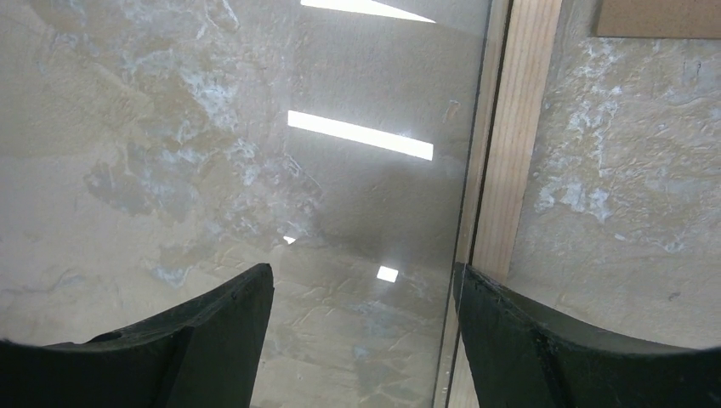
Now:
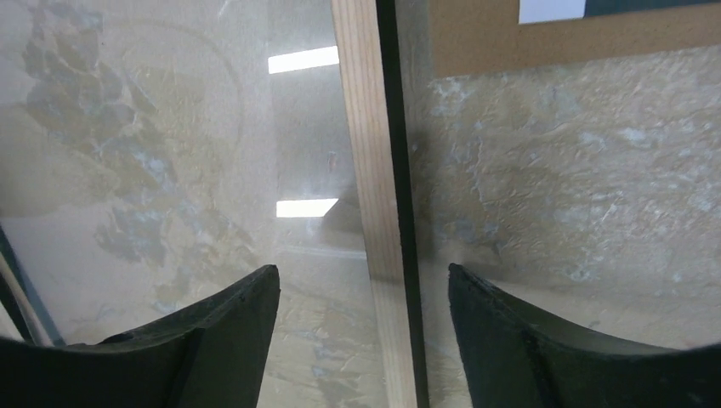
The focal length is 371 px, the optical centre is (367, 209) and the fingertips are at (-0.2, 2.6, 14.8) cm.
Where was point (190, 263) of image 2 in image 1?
[223, 219]
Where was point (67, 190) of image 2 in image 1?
[61, 114]
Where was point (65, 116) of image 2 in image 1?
[92, 15]
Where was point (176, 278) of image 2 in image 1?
[197, 237]
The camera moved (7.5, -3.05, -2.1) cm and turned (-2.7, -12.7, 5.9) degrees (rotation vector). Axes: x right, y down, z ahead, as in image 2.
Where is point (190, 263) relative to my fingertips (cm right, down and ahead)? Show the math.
In image 1: (223, 219)
Lens distortion: small
Without the rotation = (223, 219) rotated by (2.7, 12.7, -5.9) degrees = (312, 211)
Parallax in x = 312 - 190 = 122 px
Pixels from centre = 312 - 367 = -55 px
Depth = (focal length * move right - pixels from centre * move ahead) / parallax = (371 * 7.5 - (-55) * (-2.1)) / 122 = (2782.5 - 115.5) / 122 = 2667 / 122 = 21.9 cm
Right of the camera: about -10.5 cm
Down from the camera: about 3.3 cm
Offset = (right, down, depth) - fingertips = (-10.5, 3.3, 21.9) - (-0.2, 2.6, 14.8) = (-10.3, 0.7, 7.1) cm
If I closed now, would that point be between the fingertips? no
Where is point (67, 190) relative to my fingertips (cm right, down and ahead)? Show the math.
In image 1: (61, 114)
Lens distortion: small
Without the rotation = (61, 114) rotated by (2.7, 12.7, -5.9) degrees = (170, 134)
Parallax in x = 170 - 67 = 103 px
Pixels from centre = 170 - 367 = -197 px
Depth = (focal length * move right - pixels from centre * move ahead) / parallax = (371 * 7.5 - (-197) * (-2.1)) / 103 = (2782.5 - 413.7) / 103 = 2368.8 / 103 = 23.0 cm
Right of the camera: about -18.9 cm
Down from the camera: about -1.2 cm
Offset = (right, down, depth) - fingertips = (-18.9, -1.2, 23.0) - (-0.2, 2.6, 14.8) = (-18.7, -3.8, 8.2) cm
If I closed now, would that point be between the fingertips? no
